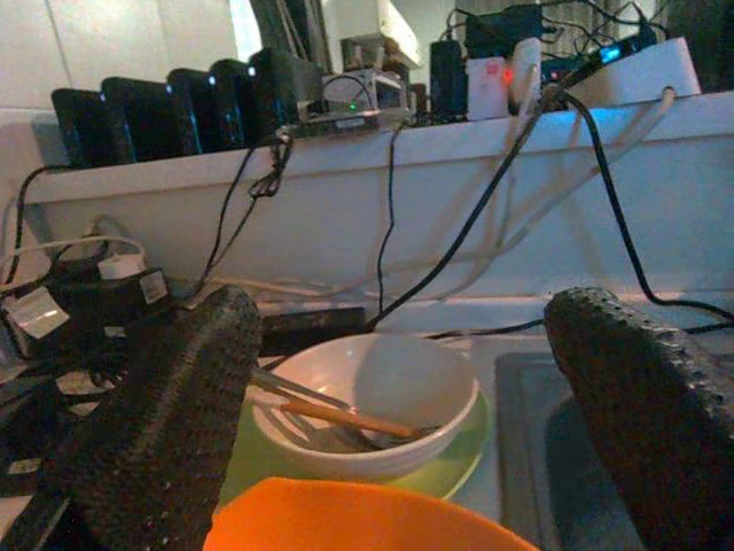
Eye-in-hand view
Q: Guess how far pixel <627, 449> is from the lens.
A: The distance between the camera and pixel <627, 449> comes out to 0.074 metres.
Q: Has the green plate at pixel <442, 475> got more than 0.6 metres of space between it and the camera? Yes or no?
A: no
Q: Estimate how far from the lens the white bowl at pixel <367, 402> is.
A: The range from the camera to the white bowl at pixel <367, 402> is 0.388 metres.
